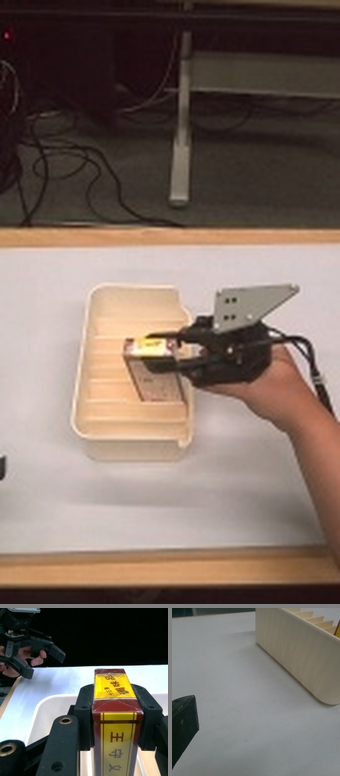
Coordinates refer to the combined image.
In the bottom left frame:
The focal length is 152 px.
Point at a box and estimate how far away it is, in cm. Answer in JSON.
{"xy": [115, 709], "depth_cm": 7.5}
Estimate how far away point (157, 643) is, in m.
1.075
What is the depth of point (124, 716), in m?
0.074
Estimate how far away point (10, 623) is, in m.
0.265
